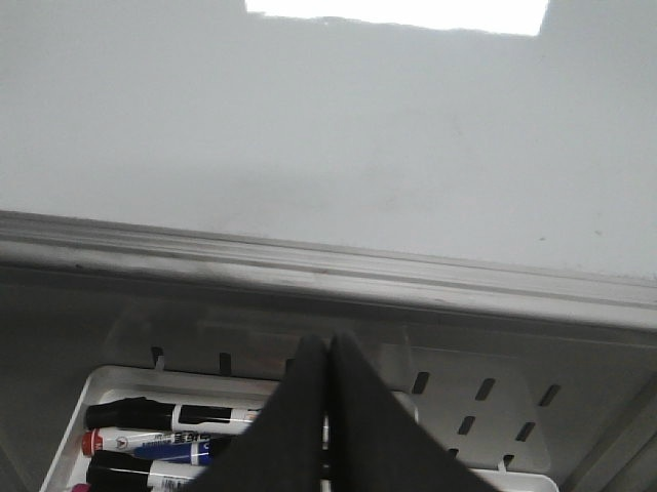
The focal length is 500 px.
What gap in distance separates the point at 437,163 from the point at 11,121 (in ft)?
0.55

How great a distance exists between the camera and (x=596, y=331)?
0.637ft

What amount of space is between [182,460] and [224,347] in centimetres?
6.4

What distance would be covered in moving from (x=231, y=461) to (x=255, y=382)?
0.26 meters

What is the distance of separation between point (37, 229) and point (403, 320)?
14.4cm

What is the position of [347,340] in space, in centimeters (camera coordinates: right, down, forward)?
(0.3, 2.3, 10.7)

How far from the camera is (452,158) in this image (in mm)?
198

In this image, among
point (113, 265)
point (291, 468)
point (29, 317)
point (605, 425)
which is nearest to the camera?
point (291, 468)

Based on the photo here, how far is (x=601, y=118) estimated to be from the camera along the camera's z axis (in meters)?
0.20

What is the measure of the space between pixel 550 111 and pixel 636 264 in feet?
0.22

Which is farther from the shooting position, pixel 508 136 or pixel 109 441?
pixel 109 441

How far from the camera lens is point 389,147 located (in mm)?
199

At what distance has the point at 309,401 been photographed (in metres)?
0.08

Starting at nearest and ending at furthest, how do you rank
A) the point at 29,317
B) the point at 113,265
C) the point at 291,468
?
the point at 291,468, the point at 113,265, the point at 29,317

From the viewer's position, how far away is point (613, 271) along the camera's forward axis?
0.19 meters

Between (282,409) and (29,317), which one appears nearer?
(282,409)

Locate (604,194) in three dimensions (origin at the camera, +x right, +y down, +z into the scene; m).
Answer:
(0.105, -0.016, 0.196)

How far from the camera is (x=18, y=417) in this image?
0.36 metres

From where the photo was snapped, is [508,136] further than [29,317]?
No

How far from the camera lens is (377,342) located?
11.05 inches

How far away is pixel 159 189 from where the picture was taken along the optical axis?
0.20 m

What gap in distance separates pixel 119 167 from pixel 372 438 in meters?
0.16

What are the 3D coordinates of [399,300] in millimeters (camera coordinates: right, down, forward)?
(25, 25, 187)
